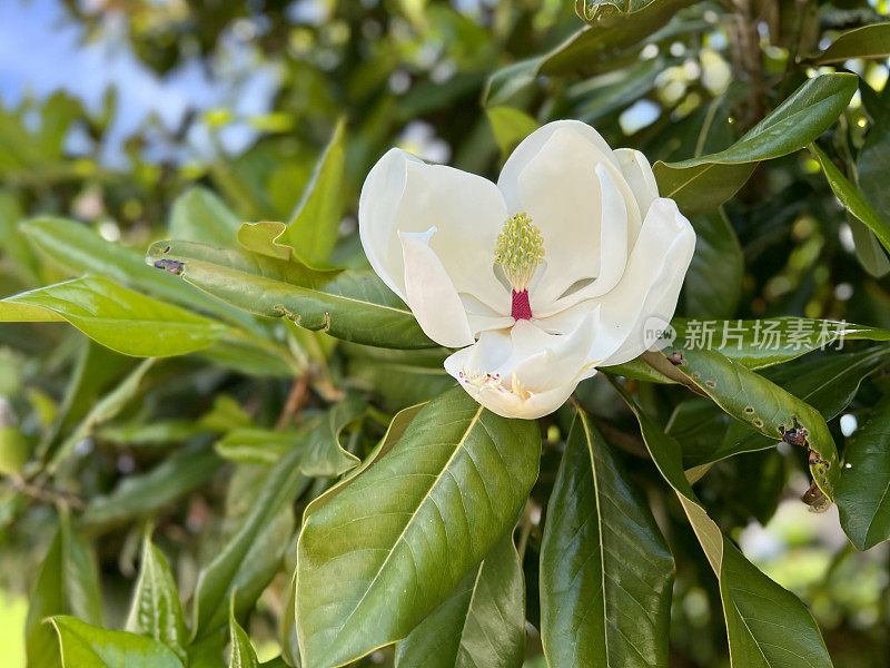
the yellow-green stamen cone at column 520, row 251 depth from viewpoint - 25.0 inches
the spot at pixel column 526, row 321 distance to camera - 25.5 inches
the magnolia petal at column 563, row 210 distance from lens - 25.5 inches
lens-to-white petal at column 646, row 285 distance - 23.1 inches
direct distance the white magnolia flower at column 528, row 261–the green leaf at column 300, row 293 - 4.9 inches
distance camera to the green leaf at column 300, row 293 - 25.2 inches
